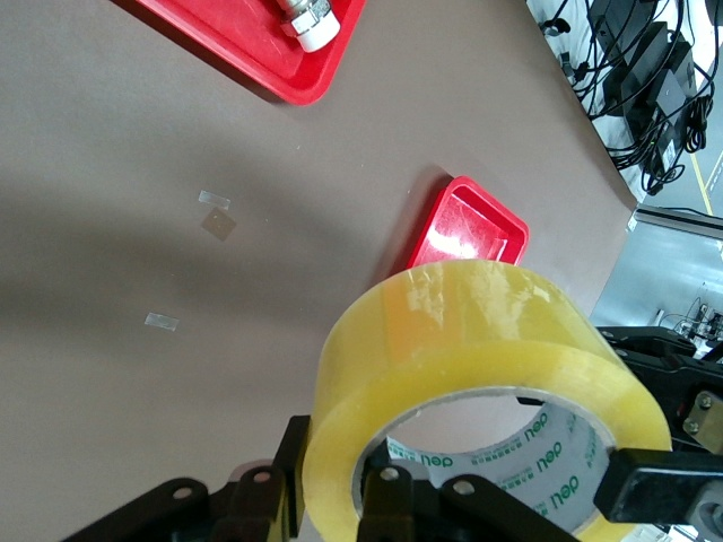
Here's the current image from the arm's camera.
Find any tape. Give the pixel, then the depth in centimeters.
<452, 329>, 11cm

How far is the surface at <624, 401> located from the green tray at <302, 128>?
The camera can't see the green tray from here.

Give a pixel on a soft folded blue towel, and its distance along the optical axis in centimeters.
I don't see the soft folded blue towel anywhere in the frame.

